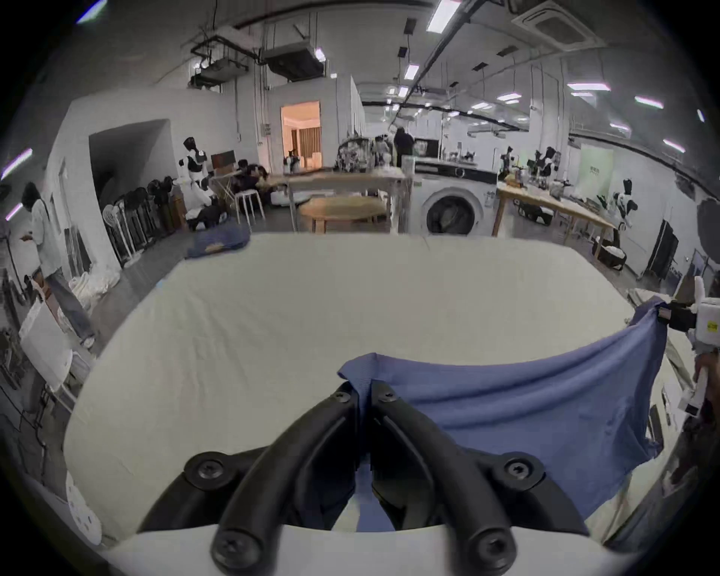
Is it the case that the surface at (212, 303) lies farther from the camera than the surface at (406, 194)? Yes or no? no
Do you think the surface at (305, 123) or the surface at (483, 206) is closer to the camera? the surface at (483, 206)
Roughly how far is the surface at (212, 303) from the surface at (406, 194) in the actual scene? ~1.23 m
